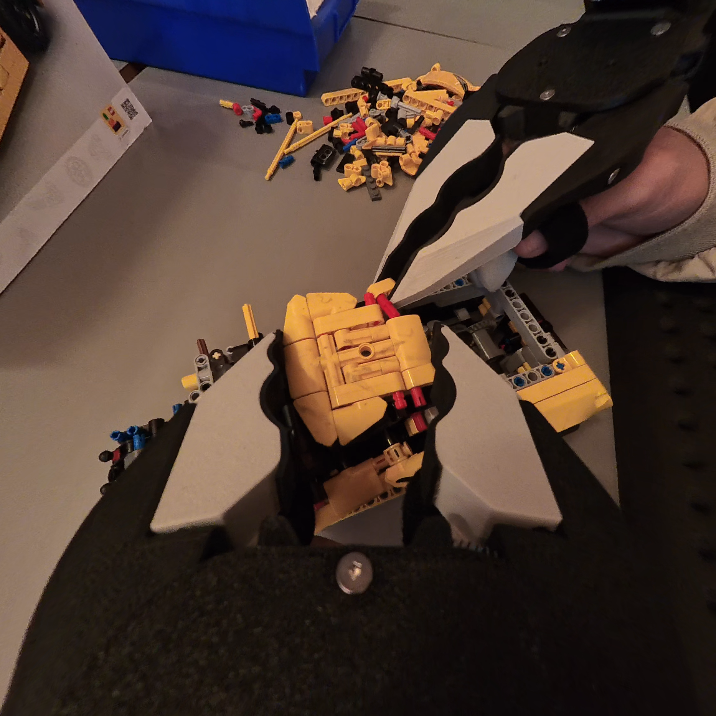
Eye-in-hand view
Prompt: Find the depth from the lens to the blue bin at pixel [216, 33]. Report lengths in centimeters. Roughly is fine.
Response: 29 cm

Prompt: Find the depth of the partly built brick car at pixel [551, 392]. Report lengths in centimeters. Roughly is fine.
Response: 14 cm

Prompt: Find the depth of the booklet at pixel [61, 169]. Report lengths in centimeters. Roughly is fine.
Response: 24 cm

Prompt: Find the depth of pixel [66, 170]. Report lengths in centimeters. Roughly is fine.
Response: 24 cm

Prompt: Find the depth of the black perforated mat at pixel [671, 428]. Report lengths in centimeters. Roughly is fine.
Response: 17 cm

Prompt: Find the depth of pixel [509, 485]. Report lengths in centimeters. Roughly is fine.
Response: 7 cm

